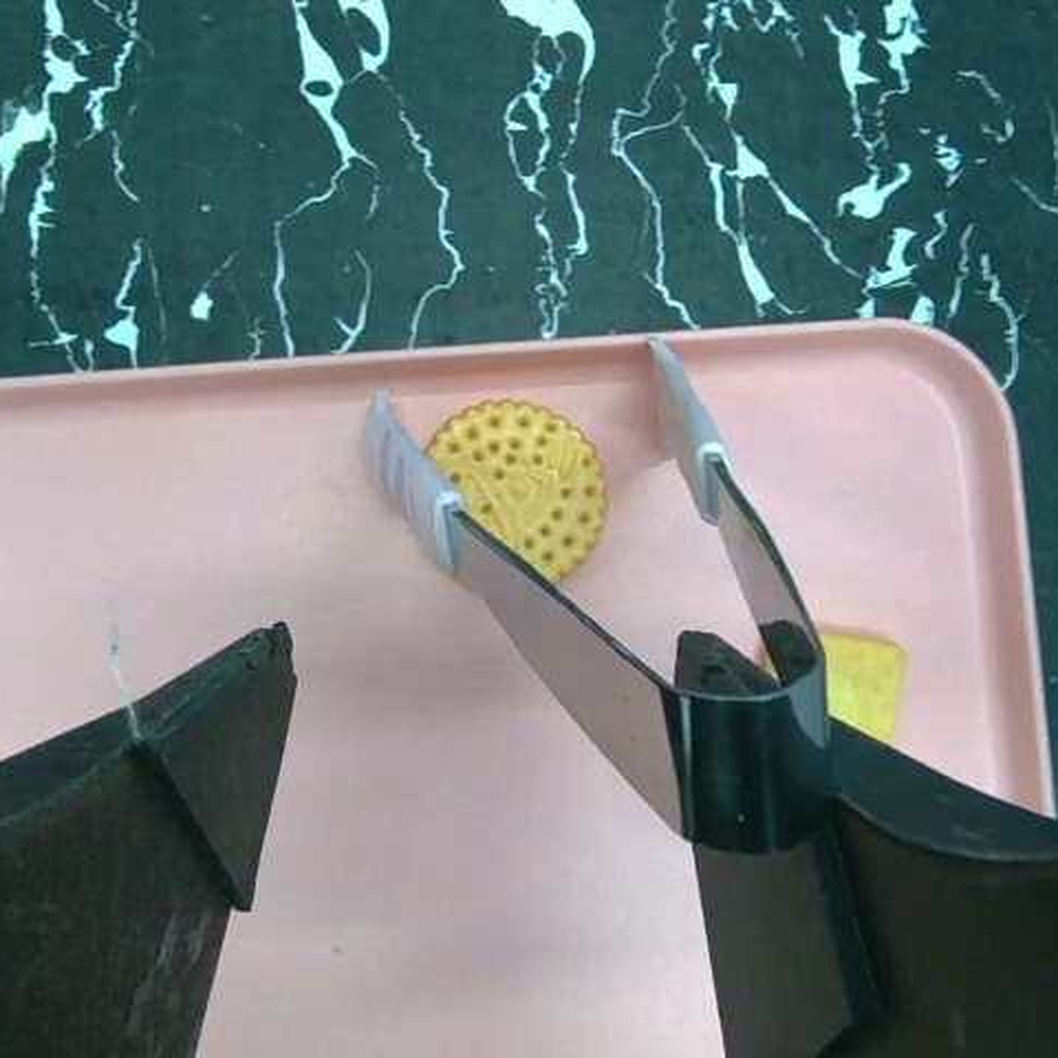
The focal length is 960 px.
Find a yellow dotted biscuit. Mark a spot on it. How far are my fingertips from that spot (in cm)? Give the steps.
Where the fingertips would meet: pixel (475, 652), depth ≈ 14.9 cm
Yellow dotted biscuit: pixel (521, 461), depth ≈ 23.6 cm
Forward = object depth - fingertip depth = 23.6 - 14.9 = 8.7 cm
Right of the fingertips ≈ 0.7 cm
Down from the fingertips ≈ -3.7 cm
Total distance = sqrt(forward^2 + right^2 + down^2) = sqrt(8.7^2 + 0.7^2 + (-3.7)^2) = 9.5 cm
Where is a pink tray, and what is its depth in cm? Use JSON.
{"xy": [47, 527], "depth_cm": 23.7}
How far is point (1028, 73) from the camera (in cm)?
26.5
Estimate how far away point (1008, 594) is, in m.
0.25
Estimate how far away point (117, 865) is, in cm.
8.6
